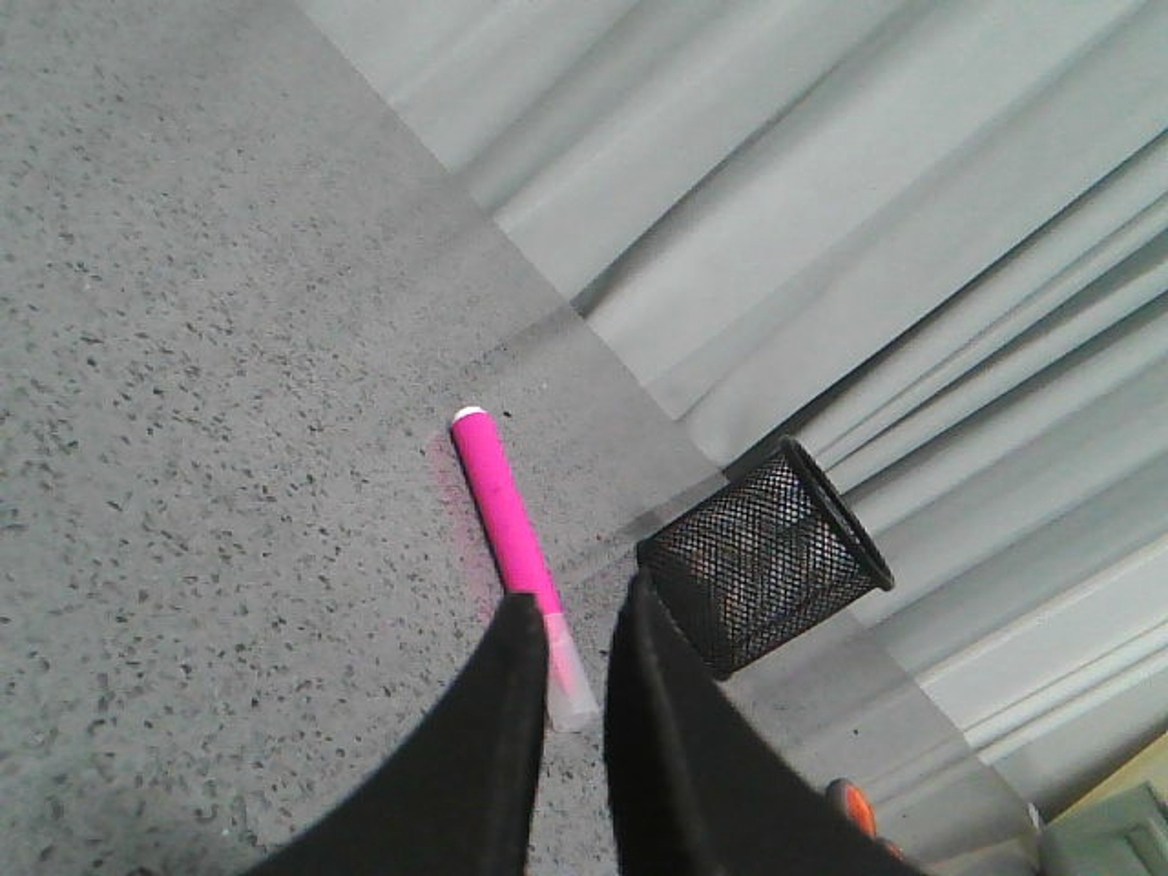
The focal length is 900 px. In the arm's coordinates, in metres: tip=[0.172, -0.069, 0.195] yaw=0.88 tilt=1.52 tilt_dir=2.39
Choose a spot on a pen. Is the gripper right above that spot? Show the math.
Pen: at (502, 502)
Going straight down, the gripper lands: below the picture
Offset right in the picture ~ 0.056 m
Offset up in the picture ~ 0.186 m
Picture right, in the arm's axes = (cos(yaw), sin(yaw)) = (cos(0.88), sin(0.88)) = (0.637, 0.771)
Picture up, in the arm's axes = (-sin(yaw), cos(yaw)) = (-0.771, 0.637)
Move = offset right * picture right + offset up * picture up = 0.056 * (0.637, 0.771) + 0.186 * (-0.771, 0.637) = (-0.108, 0.162) m
Target = tip + move = (0.172, -0.069) + (-0.108, 0.162) = (0.064, 0.093) m
Distance to move = sqrt((-0.108)**2 + 0.162**2) = 0.195 m
Lined up (within 0.02 m)? 0.195 >= 0.02, so no
